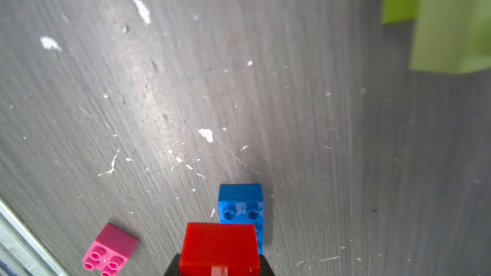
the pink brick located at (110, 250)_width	31 millimeters
